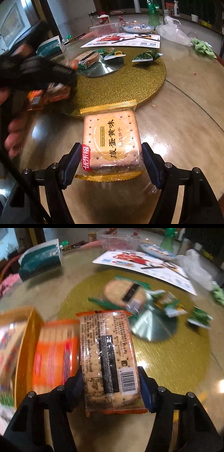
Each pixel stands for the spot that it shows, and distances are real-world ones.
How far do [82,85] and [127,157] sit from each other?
180 mm

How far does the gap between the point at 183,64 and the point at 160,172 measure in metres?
0.312

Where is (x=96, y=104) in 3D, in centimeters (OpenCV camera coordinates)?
(-2.8, -1.3, 18.4)

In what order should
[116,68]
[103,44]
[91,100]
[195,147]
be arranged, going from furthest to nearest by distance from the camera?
[103,44], [116,68], [91,100], [195,147]

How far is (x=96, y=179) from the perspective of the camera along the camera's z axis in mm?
93

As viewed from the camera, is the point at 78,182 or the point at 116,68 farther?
the point at 116,68

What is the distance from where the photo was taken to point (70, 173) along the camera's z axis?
0.241 feet

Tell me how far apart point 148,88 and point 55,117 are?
201mm

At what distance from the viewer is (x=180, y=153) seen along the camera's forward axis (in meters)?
0.125

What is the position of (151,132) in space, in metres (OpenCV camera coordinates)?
(0.062, 0.032, 0.154)

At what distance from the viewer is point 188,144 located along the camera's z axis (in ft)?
0.420

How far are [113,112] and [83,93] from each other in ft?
0.340

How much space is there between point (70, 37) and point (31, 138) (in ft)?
2.078

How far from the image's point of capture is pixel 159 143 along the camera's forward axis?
0.465 feet

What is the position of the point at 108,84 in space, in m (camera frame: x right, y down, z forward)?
(-0.006, -0.054, 0.208)

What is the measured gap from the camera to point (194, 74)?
0.690ft

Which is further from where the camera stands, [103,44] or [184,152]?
[103,44]

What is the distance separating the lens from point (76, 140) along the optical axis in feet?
0.558

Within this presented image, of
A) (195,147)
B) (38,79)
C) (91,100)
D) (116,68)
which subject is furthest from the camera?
(116,68)

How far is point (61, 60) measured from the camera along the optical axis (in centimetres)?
41.2

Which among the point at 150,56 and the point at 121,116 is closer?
the point at 121,116

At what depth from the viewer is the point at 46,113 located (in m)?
0.226

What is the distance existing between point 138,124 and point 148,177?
0.082 metres
